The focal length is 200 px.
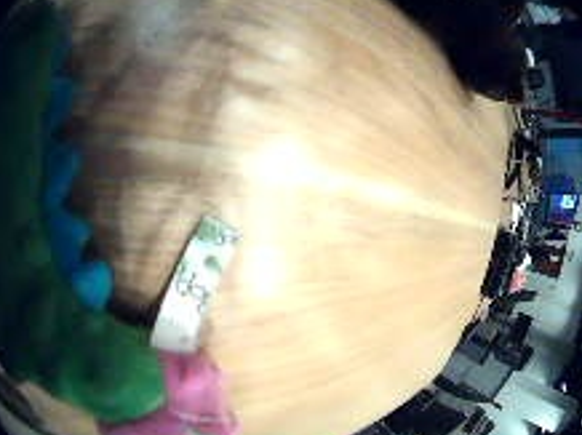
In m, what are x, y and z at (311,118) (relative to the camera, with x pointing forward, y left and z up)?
(0.083, -0.008, 0.044)

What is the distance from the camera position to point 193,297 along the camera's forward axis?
0.07 meters

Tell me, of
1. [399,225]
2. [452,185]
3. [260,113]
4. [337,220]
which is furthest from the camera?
[452,185]

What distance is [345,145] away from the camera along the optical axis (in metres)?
0.09

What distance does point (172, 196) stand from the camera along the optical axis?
0.07m

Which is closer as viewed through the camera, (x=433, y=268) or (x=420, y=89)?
(x=420, y=89)

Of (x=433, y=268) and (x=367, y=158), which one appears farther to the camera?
(x=433, y=268)

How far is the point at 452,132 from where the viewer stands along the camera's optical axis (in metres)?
0.13

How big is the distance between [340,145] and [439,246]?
134 mm

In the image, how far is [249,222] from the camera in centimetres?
8.2

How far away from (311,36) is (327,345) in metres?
0.17

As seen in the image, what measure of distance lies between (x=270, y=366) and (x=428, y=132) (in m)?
0.18

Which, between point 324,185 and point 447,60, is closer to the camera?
point 324,185

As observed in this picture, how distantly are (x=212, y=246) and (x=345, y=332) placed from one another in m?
0.10

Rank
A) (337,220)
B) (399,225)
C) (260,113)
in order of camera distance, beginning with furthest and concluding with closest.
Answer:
(399,225), (337,220), (260,113)

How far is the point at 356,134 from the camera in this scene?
9.3 centimetres

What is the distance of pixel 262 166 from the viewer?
79 millimetres

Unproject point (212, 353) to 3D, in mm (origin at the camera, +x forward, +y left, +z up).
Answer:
(86, 40, -68)

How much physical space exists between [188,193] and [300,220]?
0.05m

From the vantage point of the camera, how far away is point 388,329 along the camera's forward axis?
14.0 cm

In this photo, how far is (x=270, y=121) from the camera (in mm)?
77

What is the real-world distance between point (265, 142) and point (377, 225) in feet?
0.25

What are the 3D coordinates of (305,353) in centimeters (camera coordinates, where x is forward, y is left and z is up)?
(10.9, -0.8, -8.3)
